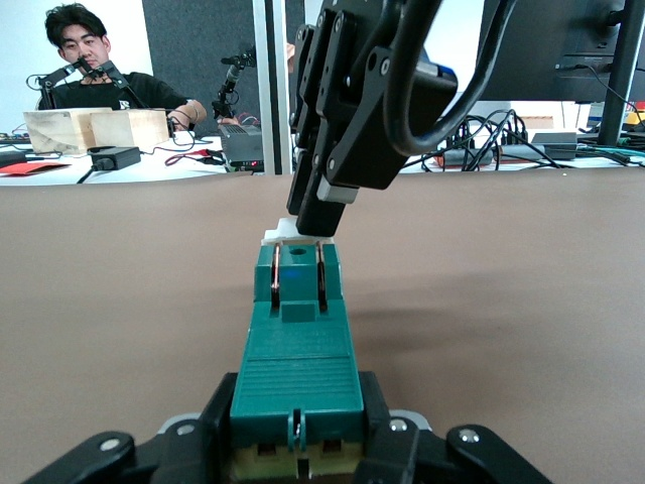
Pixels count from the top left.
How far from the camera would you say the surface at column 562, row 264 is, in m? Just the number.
0.285
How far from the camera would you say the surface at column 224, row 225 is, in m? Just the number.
0.381
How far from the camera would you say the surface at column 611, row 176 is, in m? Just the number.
0.560
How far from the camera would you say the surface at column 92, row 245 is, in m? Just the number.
0.338
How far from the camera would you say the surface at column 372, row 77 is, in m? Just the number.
0.143
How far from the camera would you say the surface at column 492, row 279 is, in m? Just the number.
0.264
